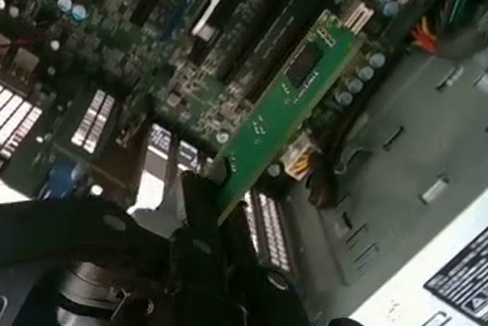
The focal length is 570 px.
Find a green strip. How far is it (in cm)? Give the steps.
Location: (321, 58)
Endpoints: (219, 195), (343, 28)
Span in pixels = sqrt((343 - 219)**2 + (195 - 28)**2) = 208 px
True span ~ 5.2 cm
Distance from the camera = focal length * true span / span in pixels = 570 * 5.2 / 208 = 14.2 cm
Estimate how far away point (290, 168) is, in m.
0.353
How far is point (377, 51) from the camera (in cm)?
33.2
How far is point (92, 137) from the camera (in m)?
0.291
